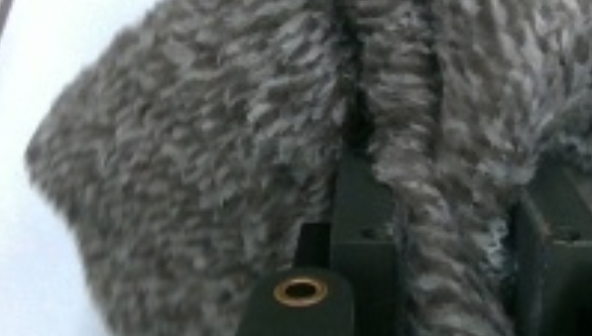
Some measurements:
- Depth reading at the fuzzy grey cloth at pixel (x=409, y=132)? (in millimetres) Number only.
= 83
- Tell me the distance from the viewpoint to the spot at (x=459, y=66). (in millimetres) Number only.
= 78
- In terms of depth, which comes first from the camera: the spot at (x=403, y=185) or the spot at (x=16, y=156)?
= spot at (x=403, y=185)
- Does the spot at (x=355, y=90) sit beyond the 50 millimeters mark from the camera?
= yep
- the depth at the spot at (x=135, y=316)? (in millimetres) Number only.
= 100
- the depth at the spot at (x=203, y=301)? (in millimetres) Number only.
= 96
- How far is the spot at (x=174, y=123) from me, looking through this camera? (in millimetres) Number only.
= 92
